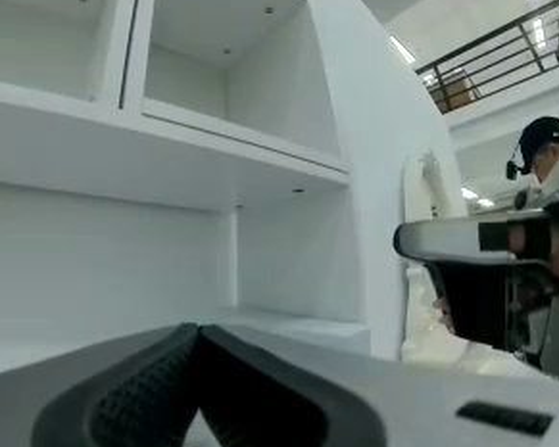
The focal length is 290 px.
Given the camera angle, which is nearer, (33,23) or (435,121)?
(33,23)

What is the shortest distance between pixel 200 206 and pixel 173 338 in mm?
382

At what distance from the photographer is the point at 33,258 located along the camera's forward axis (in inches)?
11.68

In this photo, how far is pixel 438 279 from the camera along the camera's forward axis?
0.228 m

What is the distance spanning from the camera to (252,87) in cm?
50.2

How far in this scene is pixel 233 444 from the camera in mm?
92

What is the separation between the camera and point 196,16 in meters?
0.405

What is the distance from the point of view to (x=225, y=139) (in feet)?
0.796

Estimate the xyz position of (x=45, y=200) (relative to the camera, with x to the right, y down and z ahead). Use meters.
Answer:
(-0.316, -0.025, 0.312)

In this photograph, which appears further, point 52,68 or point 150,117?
point 52,68

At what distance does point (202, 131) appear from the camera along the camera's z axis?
0.226 meters

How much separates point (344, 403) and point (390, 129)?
1.287 metres

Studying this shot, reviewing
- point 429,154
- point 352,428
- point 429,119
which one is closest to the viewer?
point 352,428

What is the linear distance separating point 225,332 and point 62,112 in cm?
17.3

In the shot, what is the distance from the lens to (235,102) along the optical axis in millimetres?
540

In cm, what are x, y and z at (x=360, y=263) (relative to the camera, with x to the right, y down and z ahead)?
(9.9, 4.9, 36.4)

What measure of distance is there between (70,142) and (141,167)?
0.275 feet

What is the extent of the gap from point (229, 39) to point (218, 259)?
41.5 cm

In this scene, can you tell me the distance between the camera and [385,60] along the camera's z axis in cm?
139.6

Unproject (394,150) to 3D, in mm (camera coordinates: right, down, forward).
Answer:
(474, -284, 1166)

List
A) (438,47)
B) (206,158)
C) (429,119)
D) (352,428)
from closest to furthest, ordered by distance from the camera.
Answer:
(352,428) → (206,158) → (429,119) → (438,47)

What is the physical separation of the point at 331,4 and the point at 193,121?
4.256 ft

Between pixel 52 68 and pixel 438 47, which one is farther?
pixel 438 47
